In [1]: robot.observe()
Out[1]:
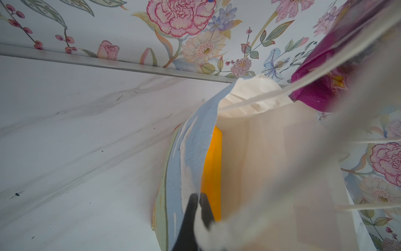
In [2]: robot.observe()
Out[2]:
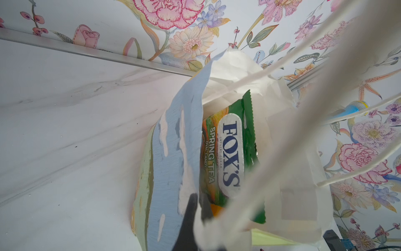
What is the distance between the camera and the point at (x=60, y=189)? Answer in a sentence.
I'd say 0.231 meters.
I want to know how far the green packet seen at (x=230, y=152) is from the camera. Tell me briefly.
Around 0.141 meters.
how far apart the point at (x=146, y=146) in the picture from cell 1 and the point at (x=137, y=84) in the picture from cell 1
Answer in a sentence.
The distance is about 0.165 meters.
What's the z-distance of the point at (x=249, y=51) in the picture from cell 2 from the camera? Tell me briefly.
0.528 meters from the camera.
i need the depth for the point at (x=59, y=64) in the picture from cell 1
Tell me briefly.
Depth: 0.324 meters.
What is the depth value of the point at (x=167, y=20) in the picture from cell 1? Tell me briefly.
0.348 meters, roughly.
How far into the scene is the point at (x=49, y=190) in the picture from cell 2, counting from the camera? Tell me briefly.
Depth: 0.225 meters.
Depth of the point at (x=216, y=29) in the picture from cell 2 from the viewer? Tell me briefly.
Maybe 0.413 meters.
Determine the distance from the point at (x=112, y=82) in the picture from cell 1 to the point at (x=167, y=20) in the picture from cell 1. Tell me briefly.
0.199 meters or so.
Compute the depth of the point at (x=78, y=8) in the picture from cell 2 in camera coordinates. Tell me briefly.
About 0.291 meters.
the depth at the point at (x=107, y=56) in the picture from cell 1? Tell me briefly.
Maybe 0.391 meters.
